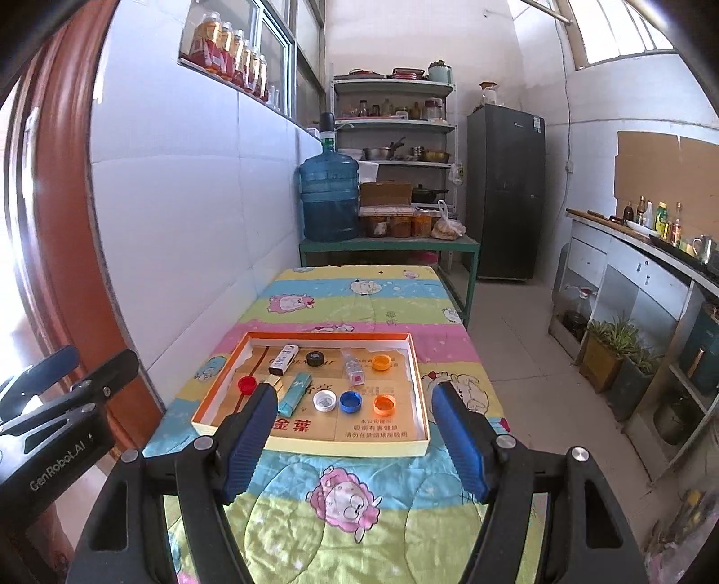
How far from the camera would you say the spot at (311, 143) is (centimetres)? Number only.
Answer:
129.3
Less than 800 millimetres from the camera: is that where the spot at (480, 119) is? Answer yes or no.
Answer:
no
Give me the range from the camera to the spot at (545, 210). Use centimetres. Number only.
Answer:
188.4
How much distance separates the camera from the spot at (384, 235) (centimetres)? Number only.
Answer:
122.5
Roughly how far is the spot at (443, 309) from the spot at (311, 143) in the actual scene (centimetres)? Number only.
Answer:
123.4
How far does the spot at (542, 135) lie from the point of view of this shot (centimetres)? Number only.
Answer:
144.6
